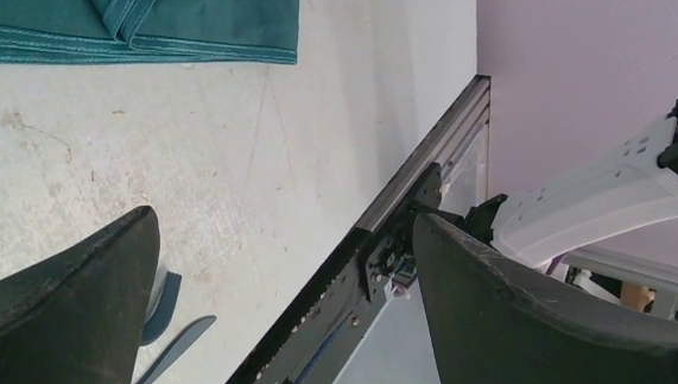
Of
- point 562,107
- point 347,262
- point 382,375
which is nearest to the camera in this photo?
point 347,262

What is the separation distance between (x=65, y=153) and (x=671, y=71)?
72.1 centimetres

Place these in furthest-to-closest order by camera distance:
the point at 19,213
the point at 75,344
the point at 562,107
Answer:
the point at 562,107 → the point at 19,213 → the point at 75,344

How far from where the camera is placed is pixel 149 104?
283 millimetres

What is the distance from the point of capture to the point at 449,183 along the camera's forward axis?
0.747 m

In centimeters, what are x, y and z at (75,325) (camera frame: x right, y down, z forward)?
(-4.8, 2.4, 9.0)

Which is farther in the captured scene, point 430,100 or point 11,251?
point 430,100

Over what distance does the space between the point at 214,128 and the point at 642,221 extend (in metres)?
0.326

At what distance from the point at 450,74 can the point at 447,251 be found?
1.934ft

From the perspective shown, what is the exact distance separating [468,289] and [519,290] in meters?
0.017

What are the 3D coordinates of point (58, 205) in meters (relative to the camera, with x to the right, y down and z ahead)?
(-0.144, 0.007, 0.249)

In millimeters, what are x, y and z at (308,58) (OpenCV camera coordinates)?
(-25, -107, 404)

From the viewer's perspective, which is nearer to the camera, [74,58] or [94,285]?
[94,285]

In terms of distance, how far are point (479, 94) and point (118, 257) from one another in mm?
733

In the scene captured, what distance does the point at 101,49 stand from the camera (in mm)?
246

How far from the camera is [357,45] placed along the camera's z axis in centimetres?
46.3

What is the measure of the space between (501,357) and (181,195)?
264 millimetres

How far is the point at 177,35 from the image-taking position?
284 mm

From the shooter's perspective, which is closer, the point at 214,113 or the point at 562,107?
the point at 214,113

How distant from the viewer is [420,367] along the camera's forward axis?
0.835m

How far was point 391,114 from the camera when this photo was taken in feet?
1.812

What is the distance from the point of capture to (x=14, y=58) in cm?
21.2

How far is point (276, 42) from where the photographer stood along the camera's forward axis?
1.183ft
